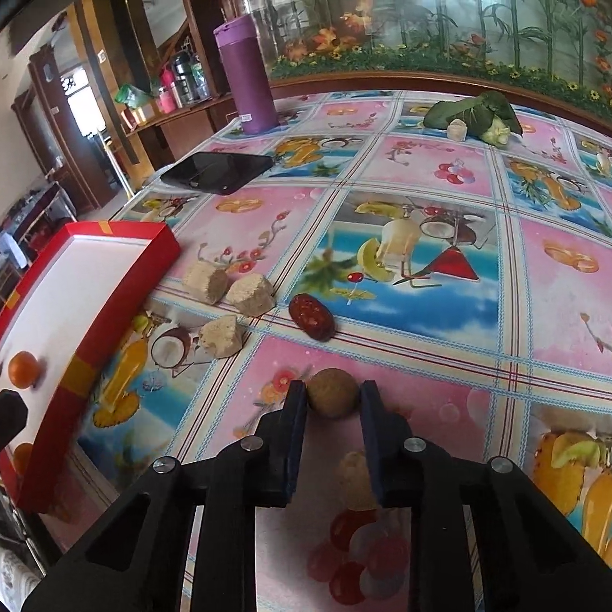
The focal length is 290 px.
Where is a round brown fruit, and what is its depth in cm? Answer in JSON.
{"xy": [333, 398], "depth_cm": 11.5}
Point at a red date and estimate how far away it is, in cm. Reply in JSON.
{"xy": [311, 317], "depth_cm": 14.3}
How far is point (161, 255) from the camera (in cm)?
20.0
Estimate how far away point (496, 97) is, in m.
0.238
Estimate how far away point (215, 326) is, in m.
0.150
